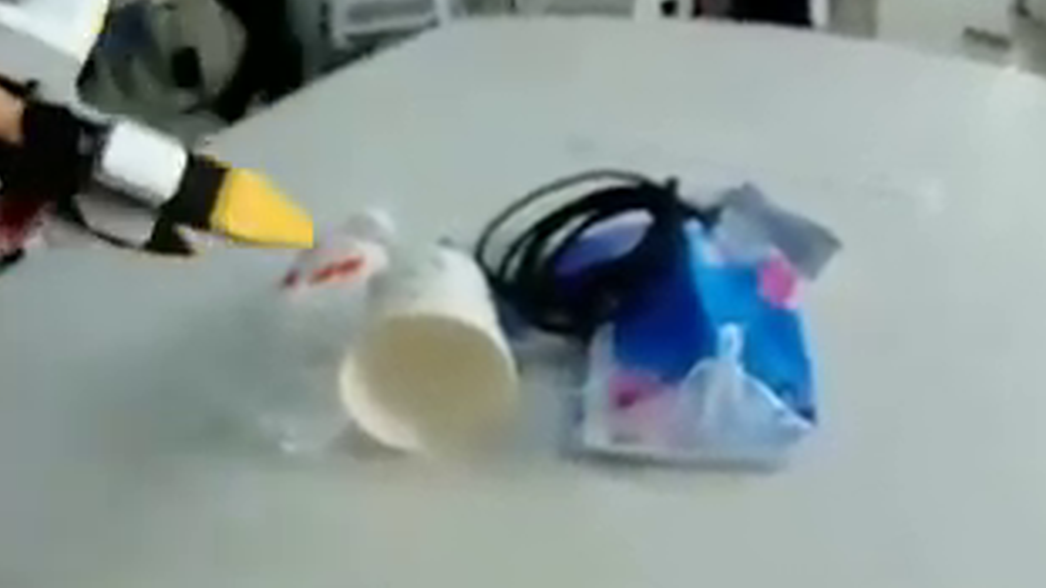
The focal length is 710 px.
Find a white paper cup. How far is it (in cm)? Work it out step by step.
Location: (432, 374)
Edge pixels: (340, 385), (499, 330)
Size in pixels = √((499 − 340)² + (385 − 330)²) = 168 px
Real size ≈ 6.9 cm
Distance = focal length × real size / size in pixels = 710 × 6.9 / 168 = 29.2 cm
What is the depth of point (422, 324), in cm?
27.3
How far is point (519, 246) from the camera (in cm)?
39.5
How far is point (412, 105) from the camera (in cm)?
72.2
